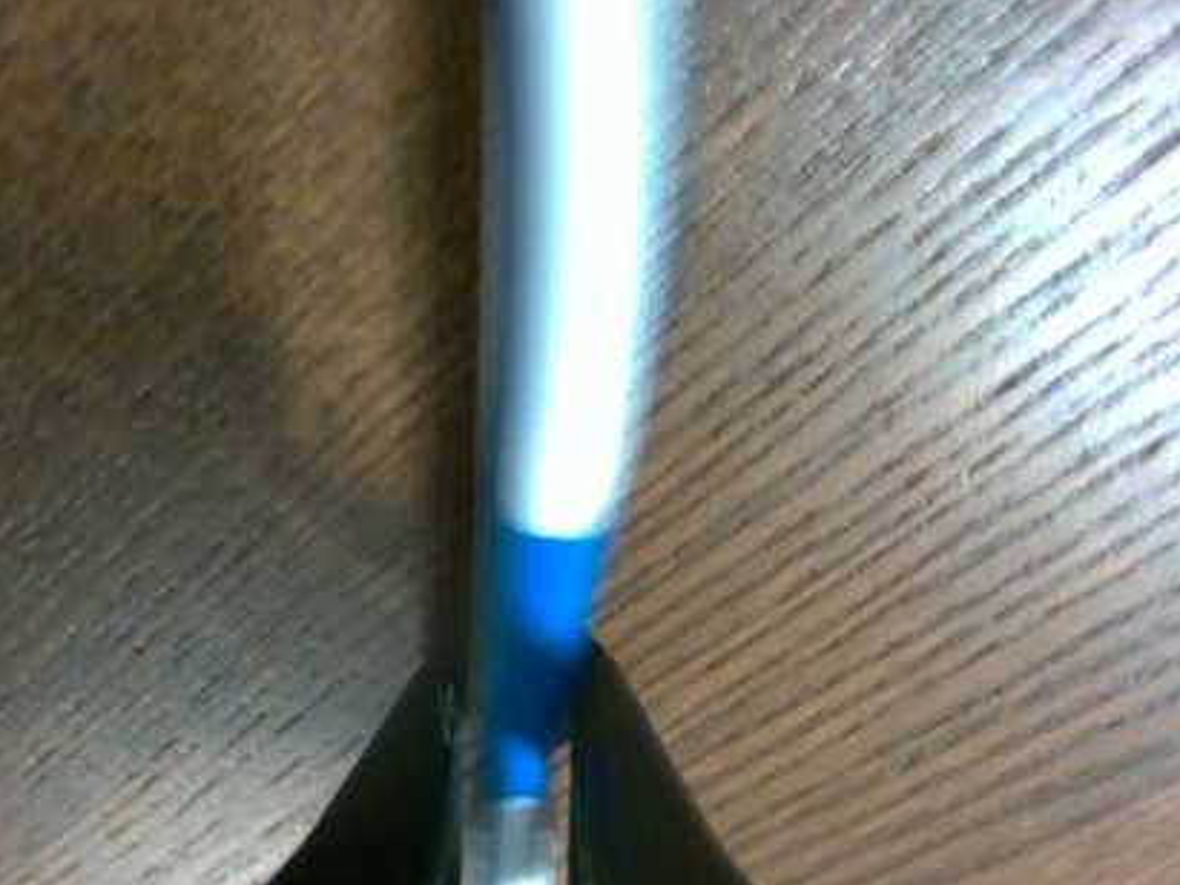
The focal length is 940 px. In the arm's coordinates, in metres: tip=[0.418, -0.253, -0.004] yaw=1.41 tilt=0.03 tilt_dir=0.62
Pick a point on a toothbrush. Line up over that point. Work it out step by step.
Toothbrush: pixel (587, 4)
Going straight down, the gripper lands at: (489, 712)
Offset right in the image ≈ 0.006 m
Offset up in the image ≈ 0.067 m
Image right, in the arm's axes = (cos(yaw), sin(yaw)) = (cos(1.41), sin(1.41)) = (0.160, 0.987)
Image up, in the arm's axes = (-sin(yaw), cos(yaw)) = (-0.987, 0.160)
Move = offset right × image right + offset up × image up = 0.006 × (0.160, 0.987) + 0.067 × (-0.987, 0.160) = (-0.065, 0.017) m
Target = tip + move = (0.418, -0.253) + (-0.065, 0.017) = (0.353, -0.236) m
Length of the move = √((-0.065)² + 0.017²) = 0.067 m
Lined up already (within 0.02 m)? 0.067 ≥ 0.02, so no
